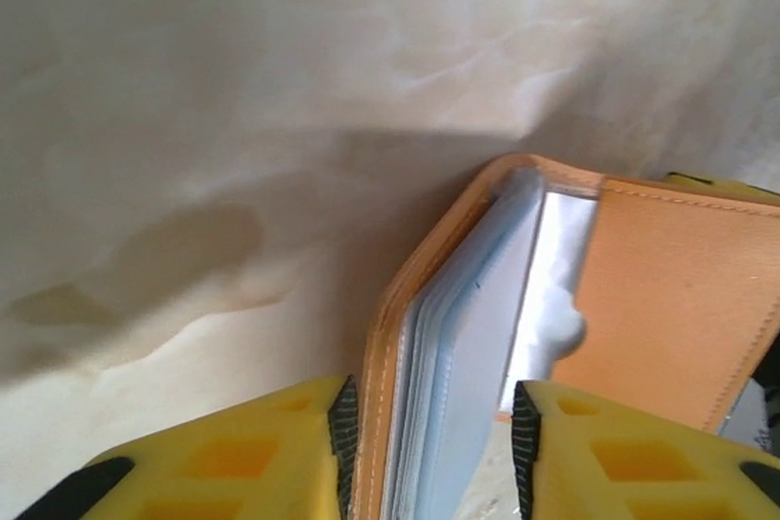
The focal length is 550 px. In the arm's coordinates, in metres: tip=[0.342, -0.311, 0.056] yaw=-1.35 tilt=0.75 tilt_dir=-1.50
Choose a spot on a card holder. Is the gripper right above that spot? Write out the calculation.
Card holder: pixel (686, 284)
Where the gripper would land: (395, 367)
Gap right in the picture ≈ 0.091 m
Gap up in the picture ≈ -0.021 m, after correcting for the viewing angle (in raw pixels, the point is above the landing spot)
Picture right, in the arm's axes = (cos(yaw), sin(yaw)) = (cos(-1.35), sin(-1.35)) = (0.219, -0.976)
Picture up, in the arm's axes = (-sin(yaw), cos(yaw)) = (0.976, 0.219)
Move = gap right · picture right + gap up · picture up = 0.091 · (0.219, -0.976) + (-0.021) · (0.976, 0.219) = (-0.001, -0.093) m
Goal = tip + move = (0.342, -0.311) + (-0.001, -0.093) = (0.341, -0.404) m
Distance to move = √((-0.001)² + (-0.093)²) = 0.093 m
Lined up (within 0.02 m)? 0.093 ≥ 0.02, so no
